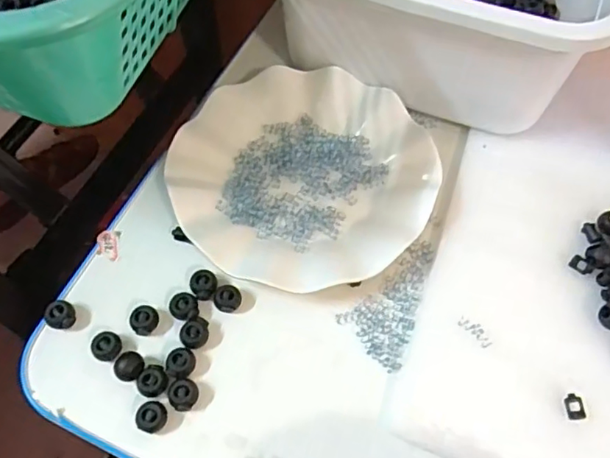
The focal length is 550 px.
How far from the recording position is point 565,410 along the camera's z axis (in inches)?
13.01

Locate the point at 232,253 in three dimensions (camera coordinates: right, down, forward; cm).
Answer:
(-4.9, 1.6, 36.7)

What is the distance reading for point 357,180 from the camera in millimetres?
402

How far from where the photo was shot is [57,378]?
338 mm

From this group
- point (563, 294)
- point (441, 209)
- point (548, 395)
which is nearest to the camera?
point (548, 395)

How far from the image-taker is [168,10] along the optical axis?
0.317 meters

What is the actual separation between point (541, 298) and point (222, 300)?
0.212 m

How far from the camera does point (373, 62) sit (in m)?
0.411

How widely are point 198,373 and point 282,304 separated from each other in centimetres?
6.9

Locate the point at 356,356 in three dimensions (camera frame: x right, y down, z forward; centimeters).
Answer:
(3.3, 8.2, 35.1)

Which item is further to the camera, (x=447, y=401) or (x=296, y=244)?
(x=296, y=244)

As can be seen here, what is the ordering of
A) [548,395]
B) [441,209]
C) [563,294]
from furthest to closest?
[441,209] → [563,294] → [548,395]

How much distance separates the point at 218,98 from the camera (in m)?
0.422

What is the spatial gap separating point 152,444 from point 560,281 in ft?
0.931

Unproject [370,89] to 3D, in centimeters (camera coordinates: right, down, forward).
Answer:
(5.1, -10.8, 42.6)

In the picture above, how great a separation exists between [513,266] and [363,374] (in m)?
0.129

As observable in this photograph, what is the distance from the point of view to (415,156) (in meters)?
0.398

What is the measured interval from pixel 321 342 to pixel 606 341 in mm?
185

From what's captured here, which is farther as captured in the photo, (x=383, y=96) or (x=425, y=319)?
(x=383, y=96)

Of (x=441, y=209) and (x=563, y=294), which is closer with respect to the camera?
(x=563, y=294)

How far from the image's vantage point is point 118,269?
0.374 meters

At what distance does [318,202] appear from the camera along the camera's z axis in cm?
39.5

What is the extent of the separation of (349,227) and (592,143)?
208mm
